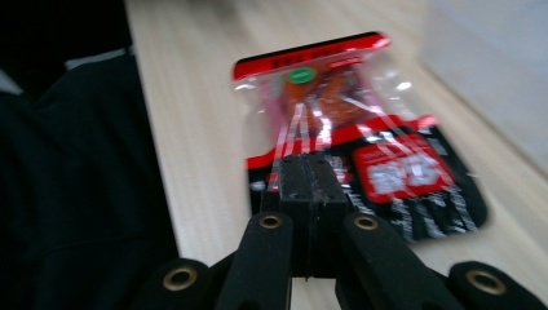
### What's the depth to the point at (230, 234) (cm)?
15.6

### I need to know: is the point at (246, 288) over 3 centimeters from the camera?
yes

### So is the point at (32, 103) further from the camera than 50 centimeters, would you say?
no

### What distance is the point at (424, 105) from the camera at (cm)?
18.8

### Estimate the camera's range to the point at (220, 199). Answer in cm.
16.8

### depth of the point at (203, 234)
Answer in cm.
15.7

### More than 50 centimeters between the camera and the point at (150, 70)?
no

